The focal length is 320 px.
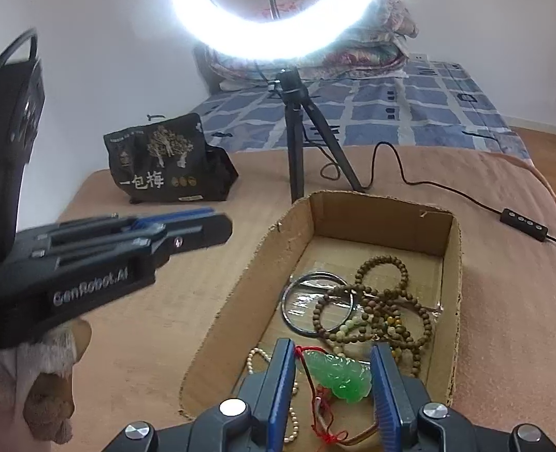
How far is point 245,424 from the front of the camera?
0.071 meters

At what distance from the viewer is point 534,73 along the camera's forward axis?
106.8 centimetres

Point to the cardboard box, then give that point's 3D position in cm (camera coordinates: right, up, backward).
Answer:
(453, 268), at (15.3, -3.5, -24.8)

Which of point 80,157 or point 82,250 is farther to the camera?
point 80,157

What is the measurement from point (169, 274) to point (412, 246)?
0.982 ft

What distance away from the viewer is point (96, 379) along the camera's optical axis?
291mm

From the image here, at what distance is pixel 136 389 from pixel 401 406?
0.295 metres

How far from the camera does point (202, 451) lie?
0.059 meters

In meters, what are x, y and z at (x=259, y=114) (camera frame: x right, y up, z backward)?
(-0.058, 0.307, -0.846)

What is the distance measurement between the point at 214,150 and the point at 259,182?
96mm

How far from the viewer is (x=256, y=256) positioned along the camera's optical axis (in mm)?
289

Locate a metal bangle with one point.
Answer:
(284, 313)

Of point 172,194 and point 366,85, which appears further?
point 366,85

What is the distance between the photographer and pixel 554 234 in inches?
12.06

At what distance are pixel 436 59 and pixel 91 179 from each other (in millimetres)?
1499

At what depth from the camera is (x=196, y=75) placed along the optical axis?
1122 mm

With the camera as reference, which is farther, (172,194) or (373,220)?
(172,194)

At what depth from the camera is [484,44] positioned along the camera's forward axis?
1.107 meters

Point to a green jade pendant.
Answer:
(338, 373)

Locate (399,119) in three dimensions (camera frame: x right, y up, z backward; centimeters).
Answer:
(27.1, 25.3, -67.4)
